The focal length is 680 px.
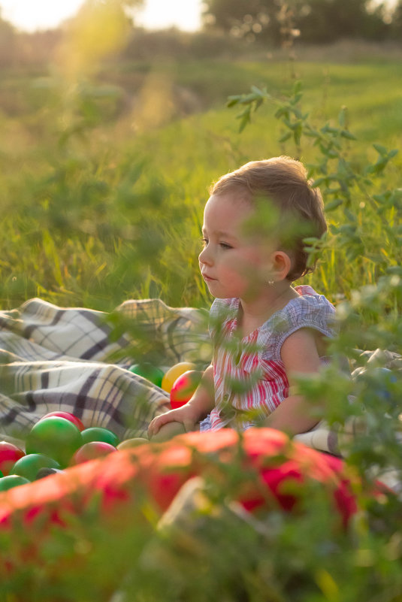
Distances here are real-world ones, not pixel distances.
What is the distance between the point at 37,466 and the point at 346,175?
133 centimetres

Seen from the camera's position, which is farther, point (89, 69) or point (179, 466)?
point (179, 466)

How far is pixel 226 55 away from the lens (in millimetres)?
31000

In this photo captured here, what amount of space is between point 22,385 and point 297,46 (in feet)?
96.6

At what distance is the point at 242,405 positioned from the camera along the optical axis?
83.0 inches

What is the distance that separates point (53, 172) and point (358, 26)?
37120 millimetres

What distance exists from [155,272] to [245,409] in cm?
147

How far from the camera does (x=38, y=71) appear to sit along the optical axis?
1.63 metres

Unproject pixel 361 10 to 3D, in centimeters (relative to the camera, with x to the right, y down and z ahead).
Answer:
(807, -1455, 3406)

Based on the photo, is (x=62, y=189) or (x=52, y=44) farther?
(x=52, y=44)

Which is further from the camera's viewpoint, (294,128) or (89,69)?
(294,128)

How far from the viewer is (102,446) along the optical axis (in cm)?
199

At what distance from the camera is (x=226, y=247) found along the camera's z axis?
6.75ft

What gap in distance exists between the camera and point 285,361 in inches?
79.0

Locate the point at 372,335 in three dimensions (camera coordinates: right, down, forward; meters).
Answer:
(0.27, 0.05, 1.08)

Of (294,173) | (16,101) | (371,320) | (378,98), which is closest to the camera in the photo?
(16,101)

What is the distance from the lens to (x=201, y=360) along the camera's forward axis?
819mm

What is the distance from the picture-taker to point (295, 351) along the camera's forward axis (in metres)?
1.99

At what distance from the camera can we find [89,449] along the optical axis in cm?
190

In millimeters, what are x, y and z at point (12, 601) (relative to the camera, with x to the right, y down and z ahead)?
(-274, 437, 988)

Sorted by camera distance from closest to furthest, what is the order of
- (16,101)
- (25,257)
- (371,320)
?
(16,101) → (371,320) → (25,257)

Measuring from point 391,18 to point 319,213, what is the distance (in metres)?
34.9

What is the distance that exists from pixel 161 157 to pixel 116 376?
517 cm
